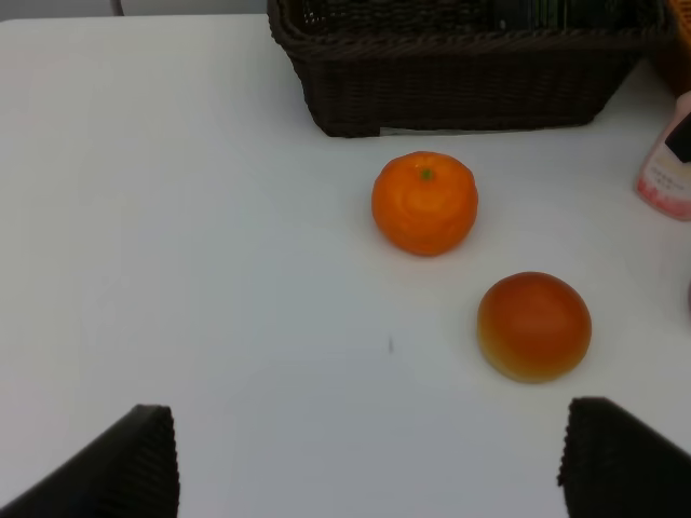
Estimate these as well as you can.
What's the z-distance of the red-orange fruit from the camera?

About 14.0 inches

For a two-finger grasp, how wide is the red-orange fruit?

About 2.4 inches

how wide the tangerine is?

About 2.7 inches

Determine the distance from the red-orange fruit at pixel (536, 327) to the tangerine at pixel (425, 202).

About 4.2 inches

